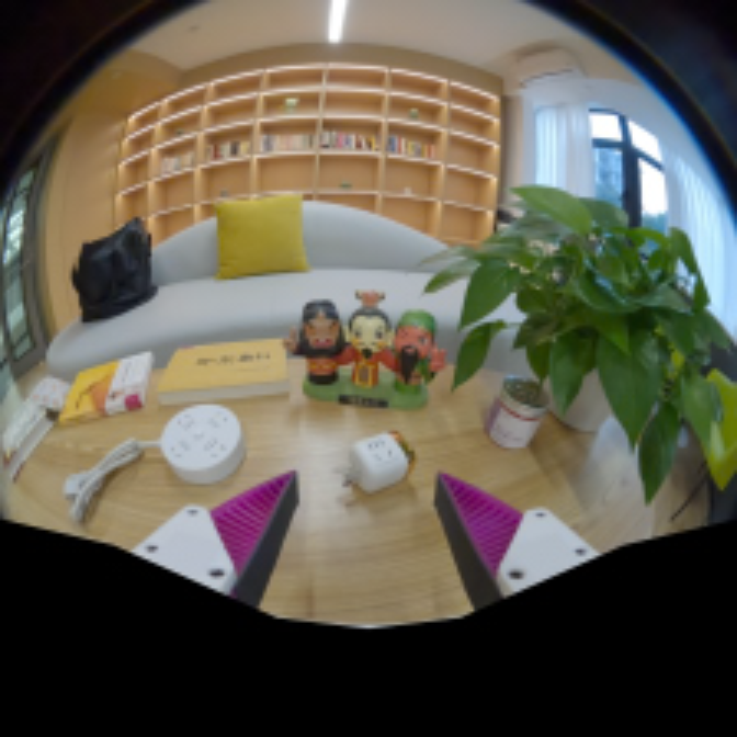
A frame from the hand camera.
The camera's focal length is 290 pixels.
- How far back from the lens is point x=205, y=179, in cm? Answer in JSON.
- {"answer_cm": 188.7}
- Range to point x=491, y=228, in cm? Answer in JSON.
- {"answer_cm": 249.8}
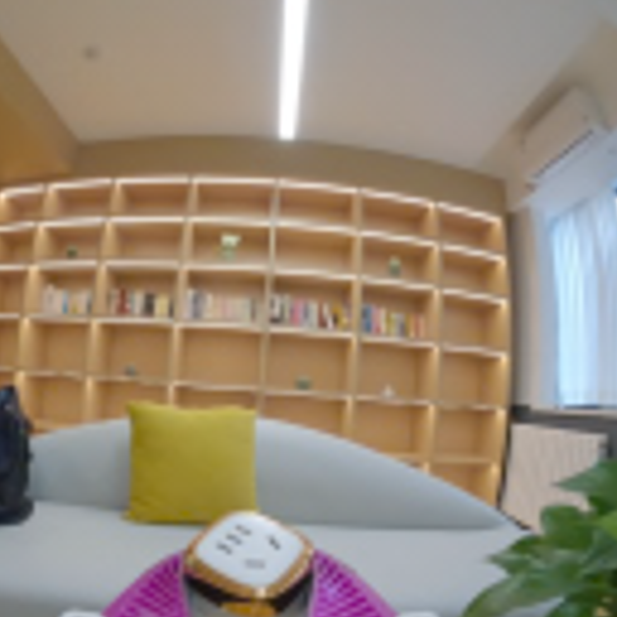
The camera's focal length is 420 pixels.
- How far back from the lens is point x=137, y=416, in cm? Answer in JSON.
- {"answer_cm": 115.1}
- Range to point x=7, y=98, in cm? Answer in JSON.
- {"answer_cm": 160.1}
